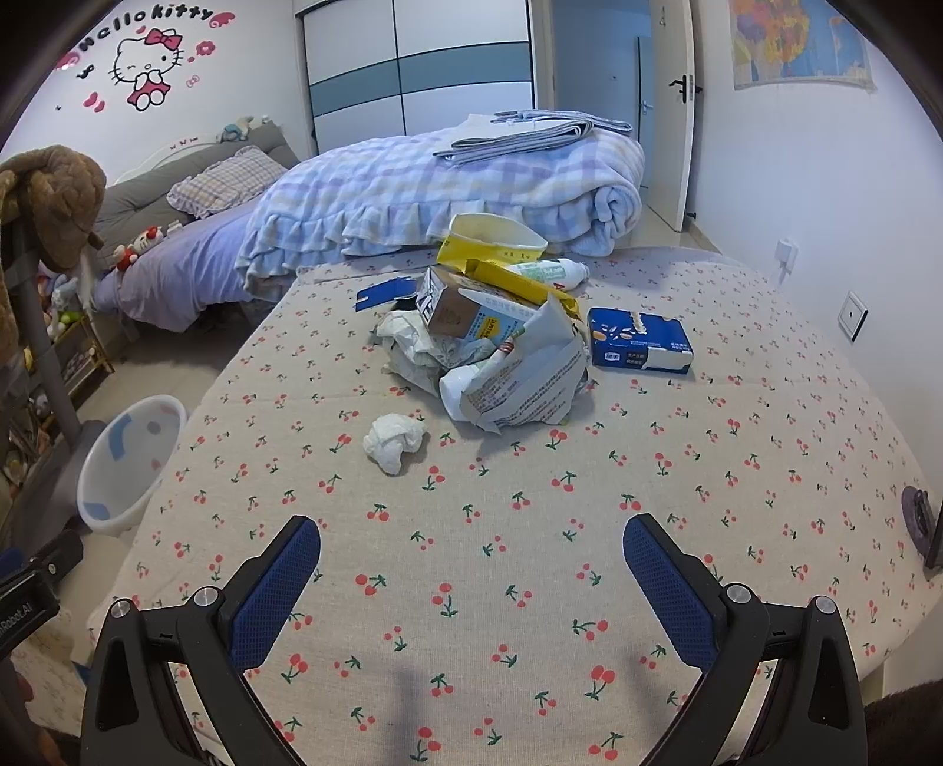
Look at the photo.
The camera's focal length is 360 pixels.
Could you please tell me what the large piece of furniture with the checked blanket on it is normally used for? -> Sleeping and resting
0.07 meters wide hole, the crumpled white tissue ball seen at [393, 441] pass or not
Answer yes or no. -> Yes.
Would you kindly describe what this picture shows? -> Two black gripper arms with blue pads reach over a cloth-covered table with a pile of packaging on it, in a bedroom with a bed and a cartoon cat decoration on the wall.
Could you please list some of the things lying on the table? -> There is a blue packet, a yellow container, a cardboard box, a white tube or bottle, a printed white bag and some crumpled white tissue.
